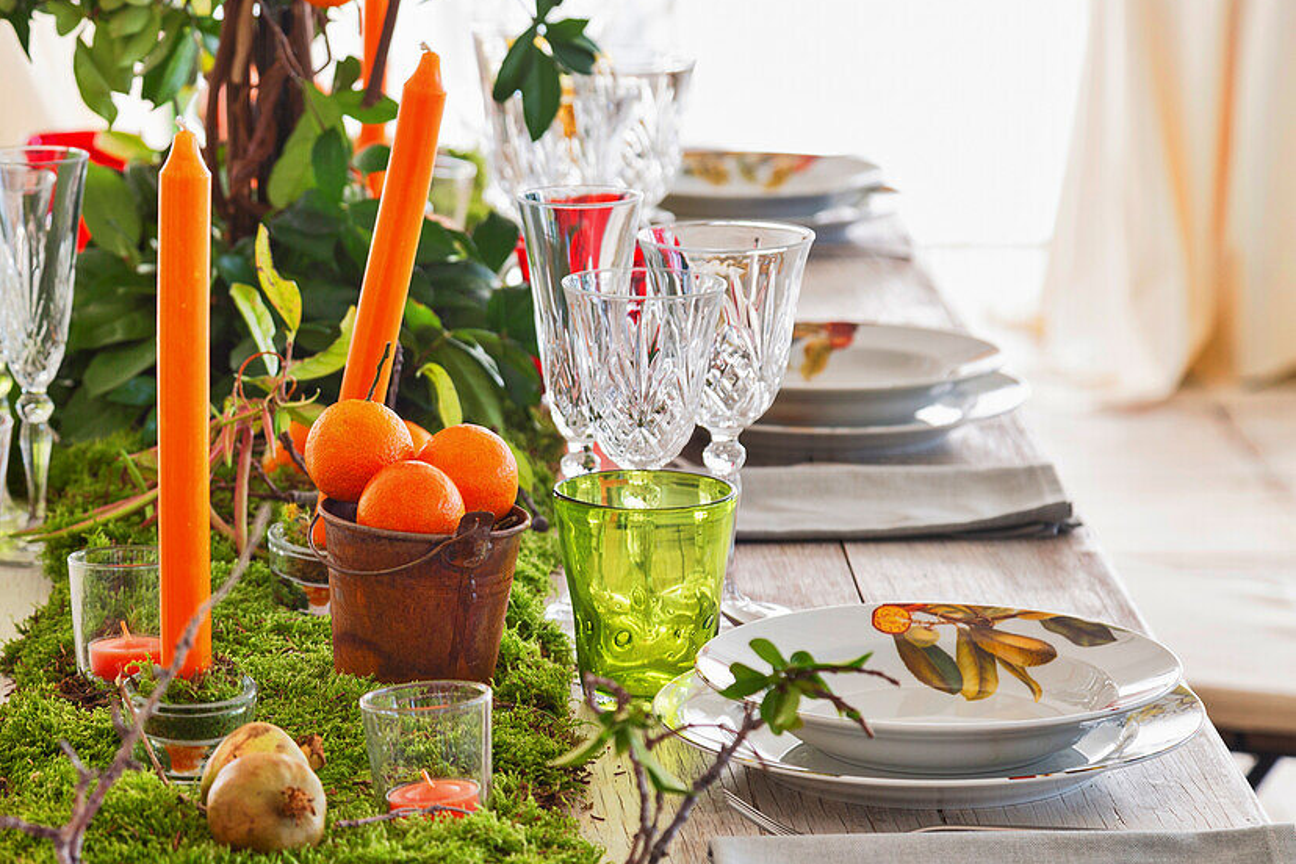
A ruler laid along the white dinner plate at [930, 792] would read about 0.25 meters.
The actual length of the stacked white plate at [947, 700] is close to 0.26 meters.
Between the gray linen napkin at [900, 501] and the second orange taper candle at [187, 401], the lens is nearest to the second orange taper candle.
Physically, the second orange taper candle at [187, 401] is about 0.25 meters in length.
